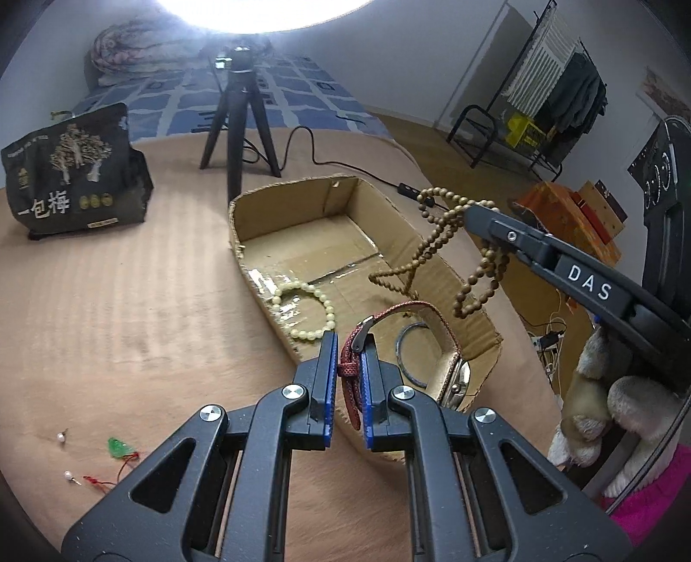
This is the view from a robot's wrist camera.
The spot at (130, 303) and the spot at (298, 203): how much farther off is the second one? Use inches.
3.7in, approximately.
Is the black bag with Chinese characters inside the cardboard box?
No, it's outside the box
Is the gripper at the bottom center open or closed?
It is closed on a reddish strap.
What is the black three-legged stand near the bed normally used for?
Holding up a light or camera
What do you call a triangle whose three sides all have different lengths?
It is called a scalene triangle.
